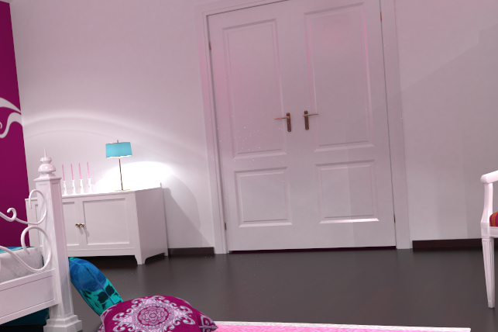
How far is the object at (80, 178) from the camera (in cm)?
619.4
